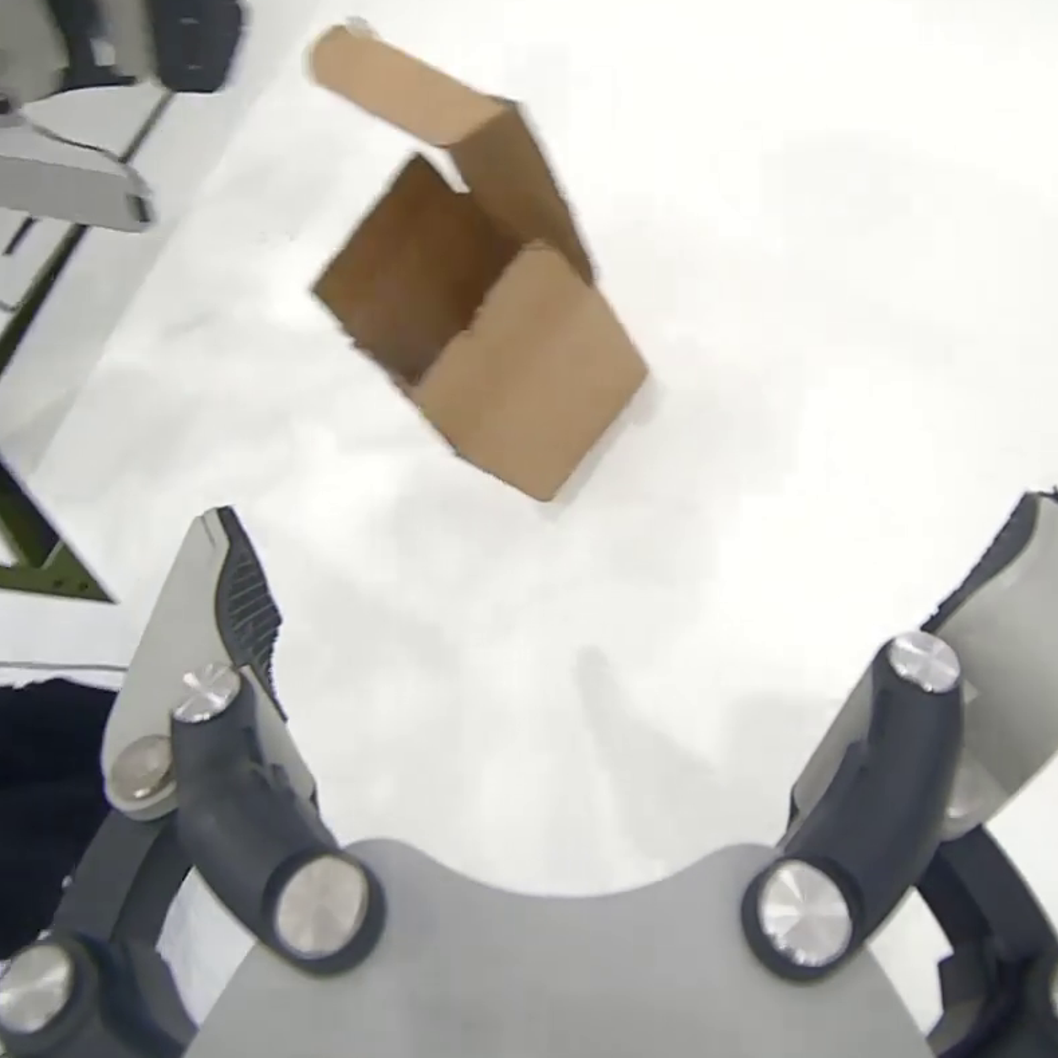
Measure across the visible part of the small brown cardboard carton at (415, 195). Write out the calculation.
Real size: about 18.8 cm
Opposite edges: (334, 28), (559, 490)
Apparent size = sqrt((559 - 334)^2 + (490 - 28)^2) = 514 px
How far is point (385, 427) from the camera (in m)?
0.351
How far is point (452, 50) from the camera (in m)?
0.403
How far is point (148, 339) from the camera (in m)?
0.446
